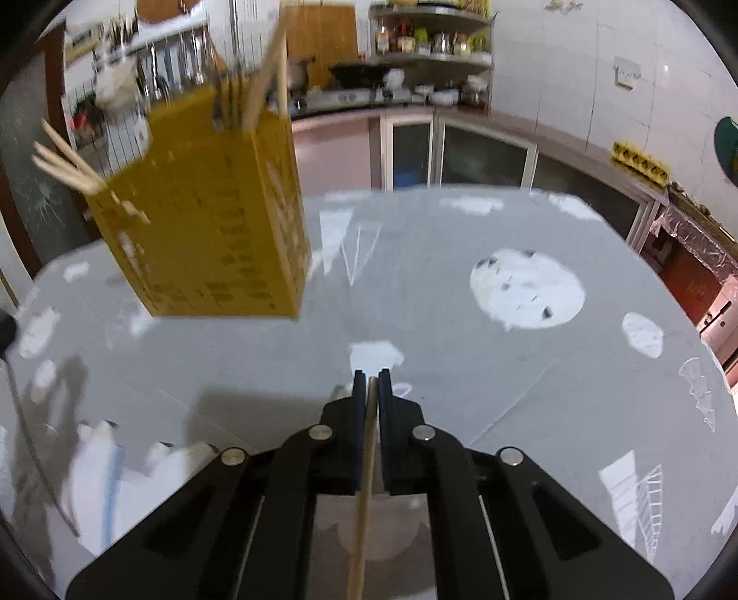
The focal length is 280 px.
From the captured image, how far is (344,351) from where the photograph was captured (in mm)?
175

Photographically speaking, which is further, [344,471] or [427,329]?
[427,329]

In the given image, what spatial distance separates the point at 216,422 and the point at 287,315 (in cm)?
9.0

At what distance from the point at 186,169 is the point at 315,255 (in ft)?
0.461

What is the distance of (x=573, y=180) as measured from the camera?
31.45 inches

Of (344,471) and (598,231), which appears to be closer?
(344,471)

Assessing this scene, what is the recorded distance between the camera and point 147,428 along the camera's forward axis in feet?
0.428

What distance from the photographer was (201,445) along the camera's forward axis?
12.8 cm

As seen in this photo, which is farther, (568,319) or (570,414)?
(568,319)

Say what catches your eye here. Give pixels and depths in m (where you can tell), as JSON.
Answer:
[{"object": "cabinet counter", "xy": [485, 139], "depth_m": 1.015}, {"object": "single wooden chopstick", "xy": [365, 485]}]

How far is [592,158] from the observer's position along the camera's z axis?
25.84 inches

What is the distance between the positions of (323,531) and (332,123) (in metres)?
1.192

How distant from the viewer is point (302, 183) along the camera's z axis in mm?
1062

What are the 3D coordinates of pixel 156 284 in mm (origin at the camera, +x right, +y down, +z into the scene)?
(-167, -14, 176)

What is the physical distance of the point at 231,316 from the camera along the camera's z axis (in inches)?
7.83

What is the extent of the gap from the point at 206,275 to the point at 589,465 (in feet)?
0.888

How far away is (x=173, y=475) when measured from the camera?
11.2 cm

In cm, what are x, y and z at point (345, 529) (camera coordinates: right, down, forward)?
(-1.2, 10.6, 10.2)
